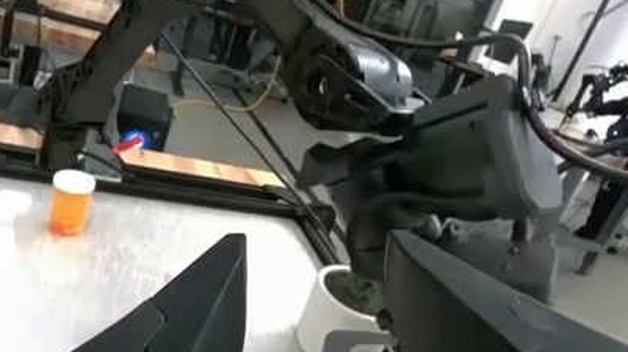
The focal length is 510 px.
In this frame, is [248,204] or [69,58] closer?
[248,204]

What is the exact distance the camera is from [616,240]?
4.253 meters

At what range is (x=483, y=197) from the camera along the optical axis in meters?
0.265

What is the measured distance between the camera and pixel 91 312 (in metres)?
0.477

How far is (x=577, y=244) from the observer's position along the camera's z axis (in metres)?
3.626

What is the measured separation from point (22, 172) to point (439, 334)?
27.14 inches

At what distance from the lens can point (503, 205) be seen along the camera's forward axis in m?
0.261

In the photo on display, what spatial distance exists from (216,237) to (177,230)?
53 millimetres

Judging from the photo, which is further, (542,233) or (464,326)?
(542,233)

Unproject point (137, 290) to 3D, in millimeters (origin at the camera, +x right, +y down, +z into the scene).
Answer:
(-187, 121, 529)

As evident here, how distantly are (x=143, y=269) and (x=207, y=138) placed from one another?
278.1 centimetres

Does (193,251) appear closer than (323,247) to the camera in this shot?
Yes

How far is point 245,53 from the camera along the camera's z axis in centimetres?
451.1

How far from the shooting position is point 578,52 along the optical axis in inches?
173.66

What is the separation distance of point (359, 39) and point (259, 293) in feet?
1.202

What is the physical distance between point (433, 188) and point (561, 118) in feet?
12.410

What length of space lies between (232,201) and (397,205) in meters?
0.506

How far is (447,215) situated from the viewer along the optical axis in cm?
28.5

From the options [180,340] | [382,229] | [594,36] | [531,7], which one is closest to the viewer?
[180,340]

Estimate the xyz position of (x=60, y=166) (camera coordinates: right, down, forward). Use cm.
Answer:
(-33.9, -1.2, 66.1)

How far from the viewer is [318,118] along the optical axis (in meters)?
0.318

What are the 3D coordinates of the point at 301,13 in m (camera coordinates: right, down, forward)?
(-0.009, -0.110, 0.347)

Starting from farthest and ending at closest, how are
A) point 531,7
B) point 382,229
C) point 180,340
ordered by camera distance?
point 531,7 > point 382,229 > point 180,340
